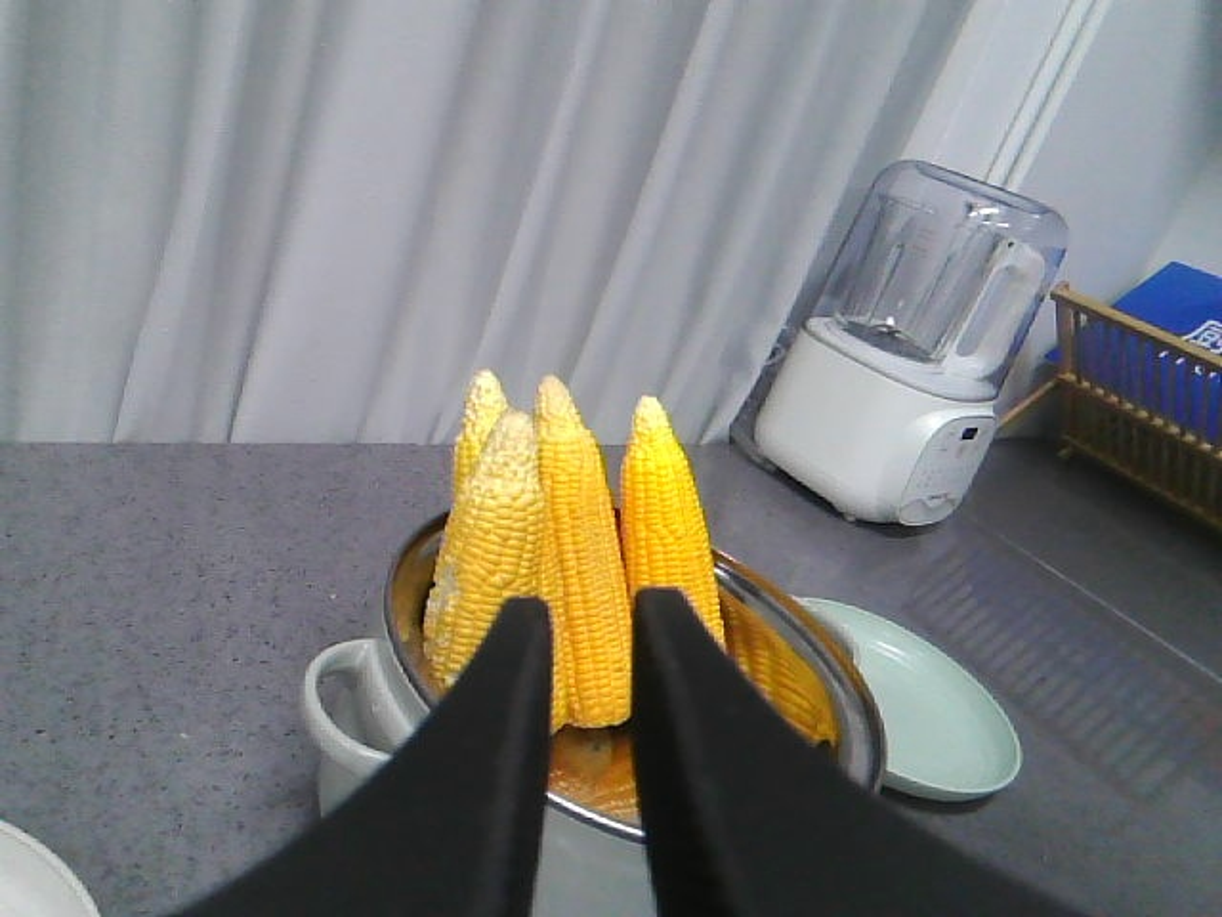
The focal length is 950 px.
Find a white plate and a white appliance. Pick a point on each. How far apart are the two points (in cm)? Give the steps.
White plate: at (951, 744), depth ≈ 69.9 cm
White appliance: at (875, 411), depth ≈ 97.1 cm
Offset across the image ≈ 24.7 cm
Depth offset = 97.1 - 69.9 = 27.2 cm
Total distance = sqrt(offset across the image^2 + depth offset^2) = sqrt(24.7^2 + 27.2^2) = 36.7 cm
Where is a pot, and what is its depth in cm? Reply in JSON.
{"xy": [592, 854], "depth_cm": 33.9}
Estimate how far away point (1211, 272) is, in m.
1.399
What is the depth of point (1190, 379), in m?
1.226
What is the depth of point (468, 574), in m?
0.396
